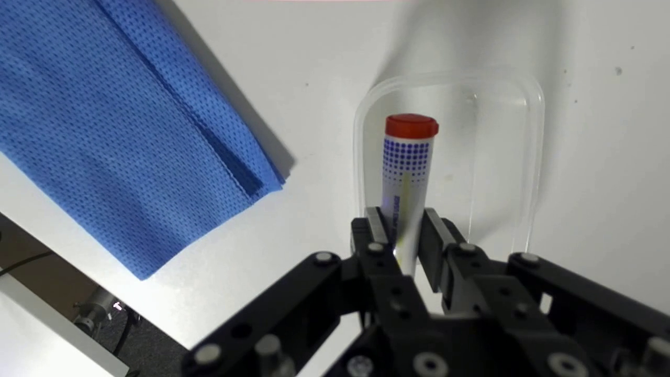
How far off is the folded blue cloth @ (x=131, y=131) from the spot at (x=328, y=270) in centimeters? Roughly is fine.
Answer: 19
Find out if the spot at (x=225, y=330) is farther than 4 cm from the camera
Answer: Yes.
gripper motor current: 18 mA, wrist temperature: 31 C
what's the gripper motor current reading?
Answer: 18 mA
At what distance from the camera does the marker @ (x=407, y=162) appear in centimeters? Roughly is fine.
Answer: 15
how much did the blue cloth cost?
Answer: Can't tell the cloth's price from a photo.
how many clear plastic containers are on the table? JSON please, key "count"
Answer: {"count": 1}
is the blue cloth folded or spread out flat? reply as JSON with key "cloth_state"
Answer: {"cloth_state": "folded"}
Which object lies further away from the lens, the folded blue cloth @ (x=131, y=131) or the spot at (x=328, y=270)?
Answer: folded blue cloth @ (x=131, y=131)
